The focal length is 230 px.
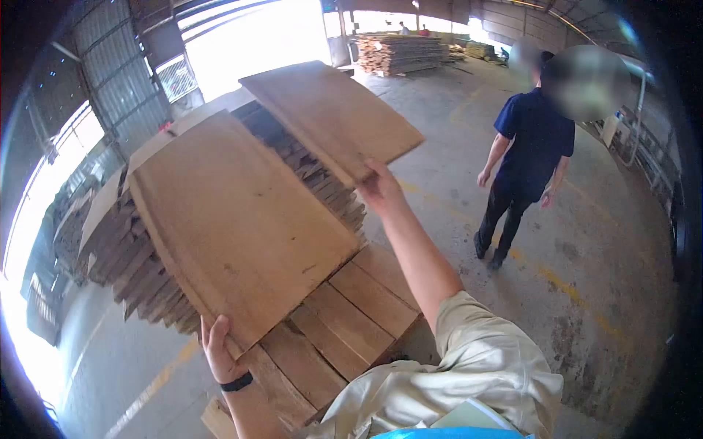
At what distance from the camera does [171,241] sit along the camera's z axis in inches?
12.48

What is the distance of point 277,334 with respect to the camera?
107.6 centimetres

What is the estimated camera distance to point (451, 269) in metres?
0.40

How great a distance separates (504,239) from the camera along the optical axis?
1.49m

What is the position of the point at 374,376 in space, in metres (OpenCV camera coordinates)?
(0.066, 0.327, 0.428)

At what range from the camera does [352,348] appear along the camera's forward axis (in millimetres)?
977

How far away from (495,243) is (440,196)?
3.051 feet

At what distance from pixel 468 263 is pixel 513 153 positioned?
1.03m

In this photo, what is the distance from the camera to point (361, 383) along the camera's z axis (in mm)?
425

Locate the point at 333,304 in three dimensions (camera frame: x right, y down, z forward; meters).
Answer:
(-0.058, 0.379, 1.121)

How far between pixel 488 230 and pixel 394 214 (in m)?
1.53

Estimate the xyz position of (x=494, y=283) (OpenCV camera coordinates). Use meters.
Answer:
(1.288, 0.451, 1.600)

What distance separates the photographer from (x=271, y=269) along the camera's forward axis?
0.34m

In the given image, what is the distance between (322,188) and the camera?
34.11 inches

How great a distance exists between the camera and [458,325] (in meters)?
0.29

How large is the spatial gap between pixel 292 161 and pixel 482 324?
2.230 ft
